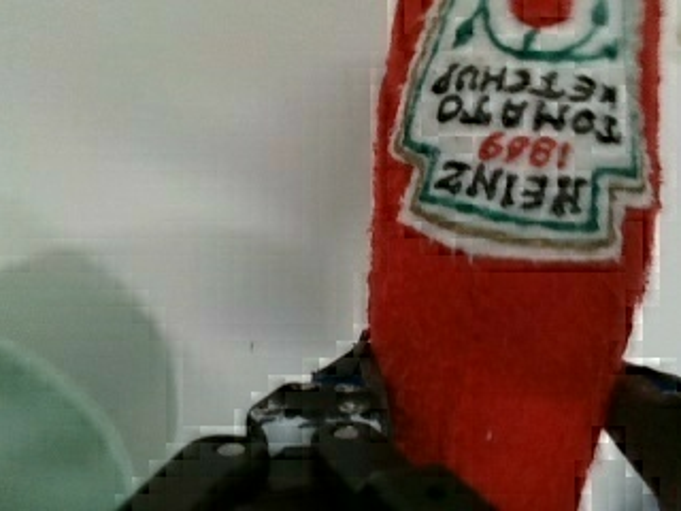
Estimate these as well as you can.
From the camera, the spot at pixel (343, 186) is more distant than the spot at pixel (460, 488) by 19.2 cm.
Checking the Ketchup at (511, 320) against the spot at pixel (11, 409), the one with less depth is the Ketchup at (511, 320).
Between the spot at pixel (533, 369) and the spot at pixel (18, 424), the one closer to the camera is the spot at pixel (533, 369).
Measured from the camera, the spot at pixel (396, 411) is 13.9 cm away.
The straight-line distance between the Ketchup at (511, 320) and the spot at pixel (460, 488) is 6.0 cm.
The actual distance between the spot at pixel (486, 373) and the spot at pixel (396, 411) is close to 2.1 cm.
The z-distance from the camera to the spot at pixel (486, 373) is 13.8 cm.
